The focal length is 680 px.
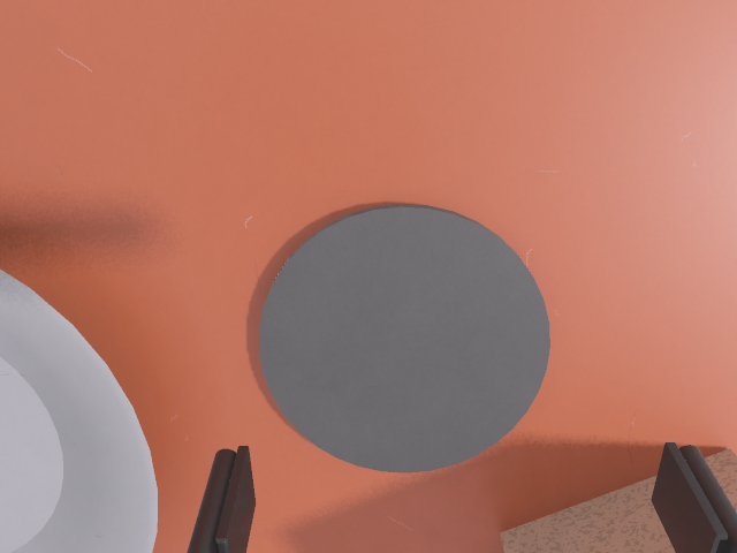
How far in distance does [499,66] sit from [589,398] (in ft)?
0.334

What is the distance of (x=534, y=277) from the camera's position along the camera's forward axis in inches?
7.69

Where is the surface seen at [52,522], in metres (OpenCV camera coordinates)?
(-0.103, 0.080, 0.222)

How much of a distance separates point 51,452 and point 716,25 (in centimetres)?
22.6

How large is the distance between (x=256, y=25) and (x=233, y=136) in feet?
0.096

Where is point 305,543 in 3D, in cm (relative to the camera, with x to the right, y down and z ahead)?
(-2.1, 8.9, 22.8)

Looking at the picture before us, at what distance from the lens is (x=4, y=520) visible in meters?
0.224

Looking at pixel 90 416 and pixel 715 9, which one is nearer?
pixel 715 9

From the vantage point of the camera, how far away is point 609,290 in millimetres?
196

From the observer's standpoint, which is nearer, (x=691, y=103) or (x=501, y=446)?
(x=691, y=103)

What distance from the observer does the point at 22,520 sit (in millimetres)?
223

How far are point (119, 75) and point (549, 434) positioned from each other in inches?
6.39

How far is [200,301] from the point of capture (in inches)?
7.90

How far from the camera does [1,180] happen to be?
0.190 m

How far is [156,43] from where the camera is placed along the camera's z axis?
177 millimetres

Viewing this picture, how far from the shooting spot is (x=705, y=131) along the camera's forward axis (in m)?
0.181

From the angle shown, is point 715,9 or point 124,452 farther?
point 124,452

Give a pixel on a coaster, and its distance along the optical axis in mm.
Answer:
[404,339], 198 mm
